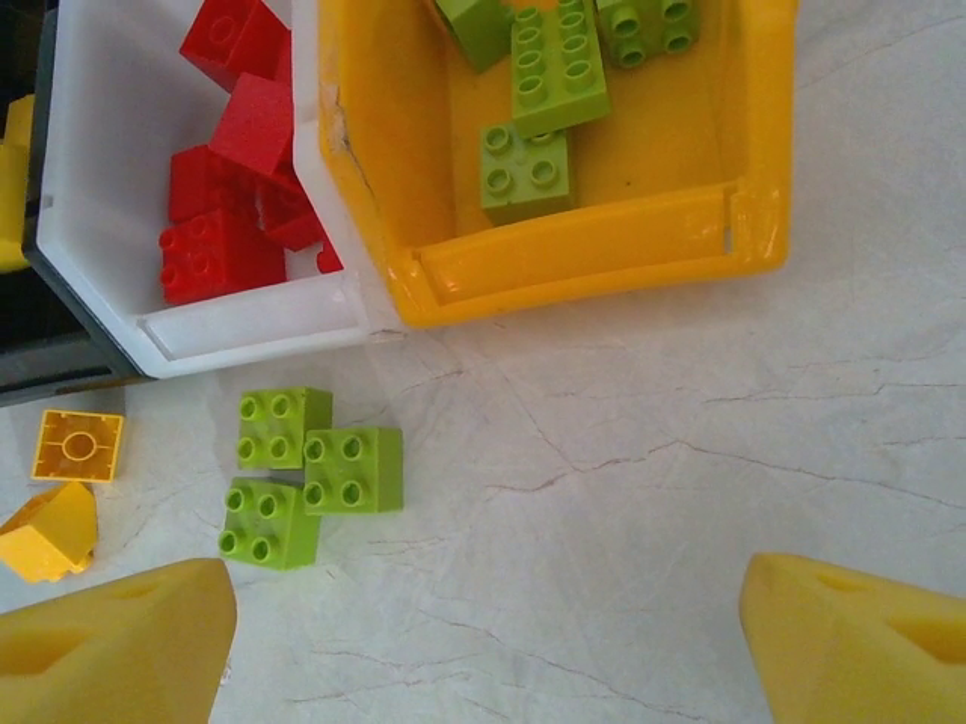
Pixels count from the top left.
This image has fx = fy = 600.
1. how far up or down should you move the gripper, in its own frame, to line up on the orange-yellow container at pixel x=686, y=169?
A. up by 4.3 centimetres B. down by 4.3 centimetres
A
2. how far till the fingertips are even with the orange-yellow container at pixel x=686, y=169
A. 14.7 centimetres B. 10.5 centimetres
A
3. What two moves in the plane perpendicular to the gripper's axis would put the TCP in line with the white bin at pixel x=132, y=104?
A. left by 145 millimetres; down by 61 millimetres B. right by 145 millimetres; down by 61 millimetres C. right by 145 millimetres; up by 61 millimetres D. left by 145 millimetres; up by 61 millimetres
D
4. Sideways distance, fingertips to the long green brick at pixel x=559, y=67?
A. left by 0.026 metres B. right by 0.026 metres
B
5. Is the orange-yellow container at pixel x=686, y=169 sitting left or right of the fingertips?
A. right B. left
A
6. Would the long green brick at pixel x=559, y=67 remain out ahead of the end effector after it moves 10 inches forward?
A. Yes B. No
B
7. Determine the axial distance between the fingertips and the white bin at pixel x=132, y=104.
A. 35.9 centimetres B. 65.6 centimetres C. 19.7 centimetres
C
